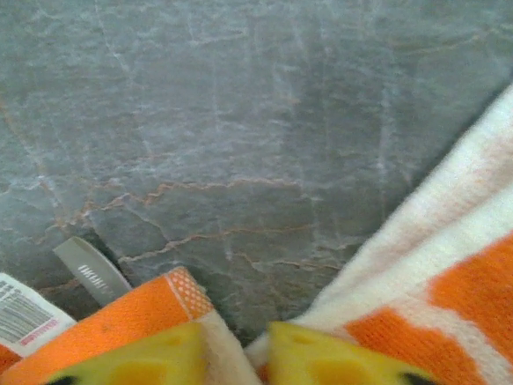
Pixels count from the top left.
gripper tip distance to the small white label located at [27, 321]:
70mm.
